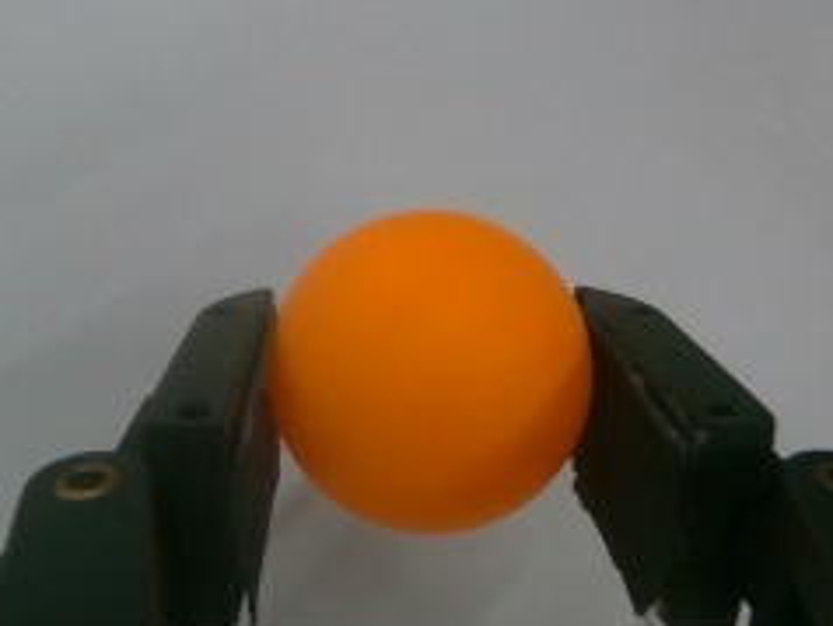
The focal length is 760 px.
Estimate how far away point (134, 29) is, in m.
0.193
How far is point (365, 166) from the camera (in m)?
0.184
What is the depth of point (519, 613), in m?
0.136
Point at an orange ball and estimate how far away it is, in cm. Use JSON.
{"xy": [428, 375], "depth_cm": 6.9}
